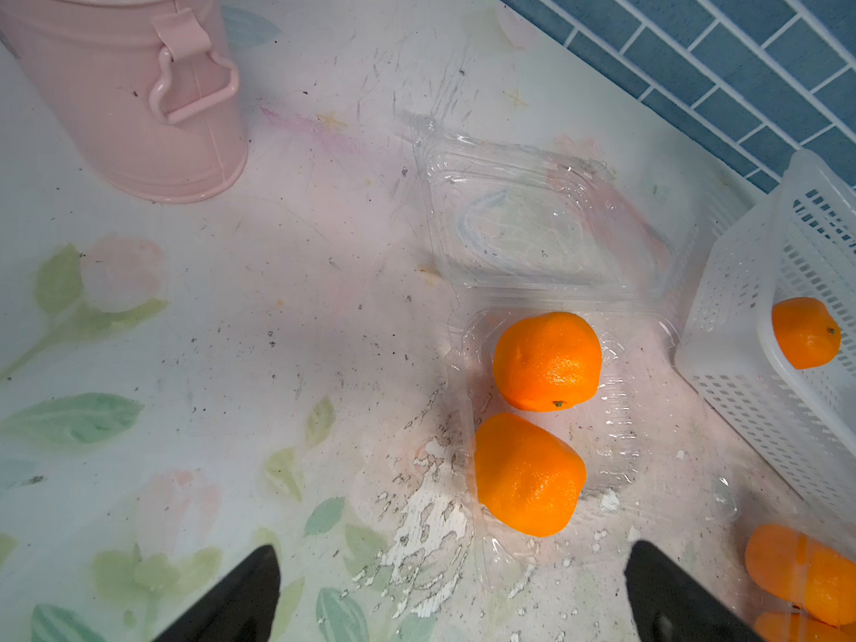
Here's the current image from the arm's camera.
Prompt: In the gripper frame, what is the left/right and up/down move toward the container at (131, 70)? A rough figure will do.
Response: 14 cm to the left, 12 cm up.

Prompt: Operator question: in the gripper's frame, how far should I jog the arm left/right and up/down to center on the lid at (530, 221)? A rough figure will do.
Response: 7 cm to the right, 3 cm up.

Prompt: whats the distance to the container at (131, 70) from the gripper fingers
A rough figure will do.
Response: 22 cm.

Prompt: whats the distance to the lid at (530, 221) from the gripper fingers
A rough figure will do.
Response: 30 cm.

